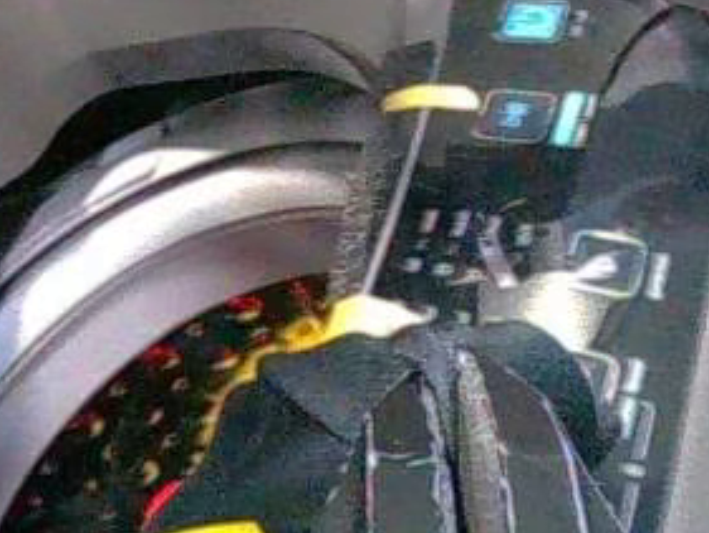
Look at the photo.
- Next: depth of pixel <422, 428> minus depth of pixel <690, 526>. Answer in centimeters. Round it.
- about -12 cm
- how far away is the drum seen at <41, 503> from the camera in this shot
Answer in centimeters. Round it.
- about 57 cm
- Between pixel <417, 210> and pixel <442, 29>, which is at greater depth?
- pixel <442, 29>
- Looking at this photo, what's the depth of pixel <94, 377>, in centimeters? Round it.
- about 58 cm
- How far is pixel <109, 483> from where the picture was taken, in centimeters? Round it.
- about 60 cm
